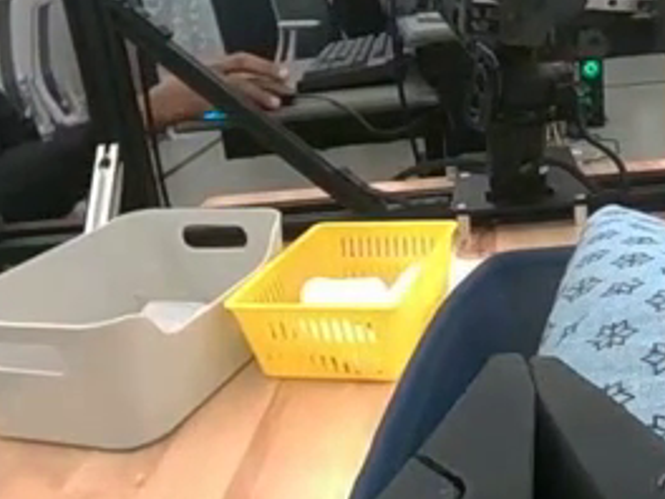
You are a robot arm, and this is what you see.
true distance the point at [656, 407] to the point at [494, 26] = 0.454 m.
the point at [3, 202] distance from viewpoint = 0.931 m.
the point at [656, 407] observed depth = 0.123 m.
line length the point at [376, 407] to the point at [152, 275] = 0.247 m.
distance camera to the point at [34, 437] = 0.504 m.
3D distance between the point at [248, 434] and the point at [34, 437] = 0.129 m.
the point at [494, 26] camera depth = 0.538 m.
farther one between the point at [248, 434] and the point at [152, 275] = The point at [152, 275].
